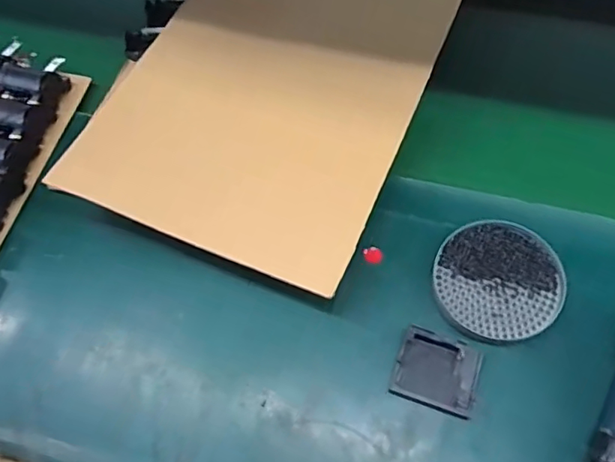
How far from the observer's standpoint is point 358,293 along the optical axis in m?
0.519

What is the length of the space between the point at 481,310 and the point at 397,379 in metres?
0.099

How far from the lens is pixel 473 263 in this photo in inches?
19.85

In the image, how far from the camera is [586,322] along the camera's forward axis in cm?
47.3

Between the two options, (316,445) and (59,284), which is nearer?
(316,445)

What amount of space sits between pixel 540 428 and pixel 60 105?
0.611 m

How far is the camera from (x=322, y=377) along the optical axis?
0.487m

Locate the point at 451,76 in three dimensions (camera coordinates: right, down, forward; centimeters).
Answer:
(15.9, -17.1, 59.4)

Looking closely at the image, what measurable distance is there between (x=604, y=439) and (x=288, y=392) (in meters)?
0.257

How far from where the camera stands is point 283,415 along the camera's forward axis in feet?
1.562

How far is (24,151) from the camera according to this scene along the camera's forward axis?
604 millimetres

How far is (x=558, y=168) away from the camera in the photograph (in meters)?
0.553

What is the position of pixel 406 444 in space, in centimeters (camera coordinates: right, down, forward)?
(8.3, 17.9, 45.3)

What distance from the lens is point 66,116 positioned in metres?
0.647

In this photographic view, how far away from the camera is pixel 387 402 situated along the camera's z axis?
0.469 metres

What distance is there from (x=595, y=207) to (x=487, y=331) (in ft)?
0.601

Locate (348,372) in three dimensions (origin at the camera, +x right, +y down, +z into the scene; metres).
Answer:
(0.037, 0.127, 0.486)

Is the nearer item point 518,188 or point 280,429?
point 280,429

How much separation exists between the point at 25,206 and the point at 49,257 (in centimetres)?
7.0

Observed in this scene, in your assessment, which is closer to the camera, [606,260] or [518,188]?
[606,260]

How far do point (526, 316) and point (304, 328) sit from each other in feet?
0.659
